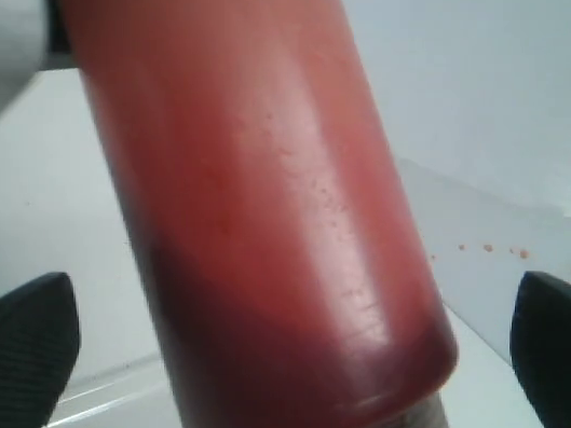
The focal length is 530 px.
Given the spot at (557, 256) and the spot at (559, 399), return the one closer to the camera.
the spot at (559, 399)
How far is the spot at (303, 356) from where the picture was taken? No need to be exact.
3 inches
Which is nearer in depth, the spot at (12, 133) or the spot at (453, 126)?
the spot at (453, 126)
Is the spot at (5, 273) less than 9.6 inches away from where the picture was taken? Answer yes or no.
no
